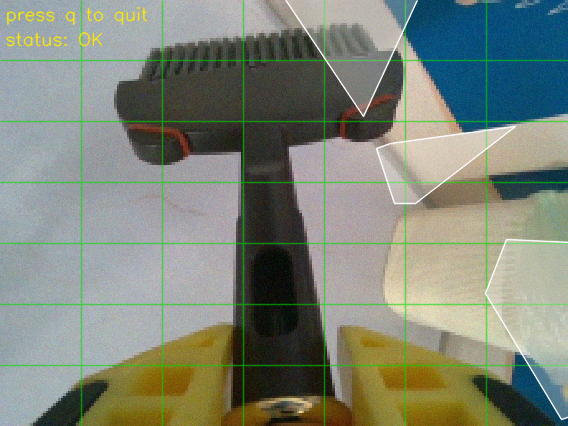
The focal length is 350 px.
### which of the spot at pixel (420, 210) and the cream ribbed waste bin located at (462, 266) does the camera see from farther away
The spot at pixel (420, 210)

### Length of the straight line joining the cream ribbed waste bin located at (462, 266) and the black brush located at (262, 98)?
0.483 m

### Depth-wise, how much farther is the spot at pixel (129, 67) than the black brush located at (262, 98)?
0.201 m

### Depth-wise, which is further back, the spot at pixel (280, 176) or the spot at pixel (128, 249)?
The spot at pixel (128, 249)

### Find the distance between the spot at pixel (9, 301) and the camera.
0.283 m

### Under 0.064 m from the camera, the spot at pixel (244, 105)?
No

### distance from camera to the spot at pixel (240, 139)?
0.146 m

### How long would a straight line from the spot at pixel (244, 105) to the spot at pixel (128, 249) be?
0.254 m

